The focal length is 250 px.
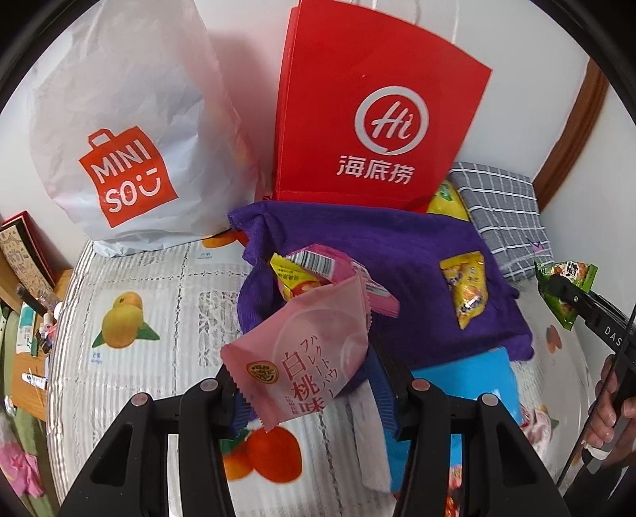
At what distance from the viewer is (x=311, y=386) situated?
81 millimetres

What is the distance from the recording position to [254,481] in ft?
0.45

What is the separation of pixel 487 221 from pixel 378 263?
0.22 m

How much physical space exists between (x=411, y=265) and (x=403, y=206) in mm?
83

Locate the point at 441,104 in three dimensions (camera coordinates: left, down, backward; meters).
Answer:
(-0.138, -0.185, -0.188)

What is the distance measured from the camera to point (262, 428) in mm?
166

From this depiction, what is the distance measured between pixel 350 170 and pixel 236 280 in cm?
17.5

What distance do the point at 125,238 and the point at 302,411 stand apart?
263 millimetres

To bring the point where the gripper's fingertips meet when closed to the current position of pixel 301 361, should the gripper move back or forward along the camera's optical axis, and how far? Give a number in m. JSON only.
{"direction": "back", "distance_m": 0.048}

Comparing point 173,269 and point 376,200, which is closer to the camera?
point 173,269

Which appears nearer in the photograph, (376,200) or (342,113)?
(342,113)

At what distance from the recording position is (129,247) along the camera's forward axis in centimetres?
23.1

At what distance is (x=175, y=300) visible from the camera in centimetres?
21.9

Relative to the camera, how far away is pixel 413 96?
182mm

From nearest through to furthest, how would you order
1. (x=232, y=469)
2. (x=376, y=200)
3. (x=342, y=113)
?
(x=232, y=469) → (x=342, y=113) → (x=376, y=200)

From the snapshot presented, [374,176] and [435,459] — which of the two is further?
[374,176]

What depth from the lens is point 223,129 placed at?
0.605 feet

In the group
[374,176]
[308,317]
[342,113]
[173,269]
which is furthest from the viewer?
[374,176]

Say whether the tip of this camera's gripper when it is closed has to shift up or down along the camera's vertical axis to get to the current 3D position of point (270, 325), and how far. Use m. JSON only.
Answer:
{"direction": "up", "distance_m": 0.017}

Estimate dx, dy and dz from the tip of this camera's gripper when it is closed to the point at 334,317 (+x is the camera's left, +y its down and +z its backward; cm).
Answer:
(-0.9, -1.8, 3.6)

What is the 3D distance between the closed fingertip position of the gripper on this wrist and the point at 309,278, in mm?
60

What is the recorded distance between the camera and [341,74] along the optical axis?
0.16 metres

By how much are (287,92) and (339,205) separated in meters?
0.15

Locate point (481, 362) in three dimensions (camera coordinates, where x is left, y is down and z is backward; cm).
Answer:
(-14.6, 7.5, -16.6)

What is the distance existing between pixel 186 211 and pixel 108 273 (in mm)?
135

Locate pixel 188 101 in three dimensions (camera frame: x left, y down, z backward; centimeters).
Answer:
(9.5, -13.3, -13.3)

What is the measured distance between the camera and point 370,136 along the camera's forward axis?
22.2cm
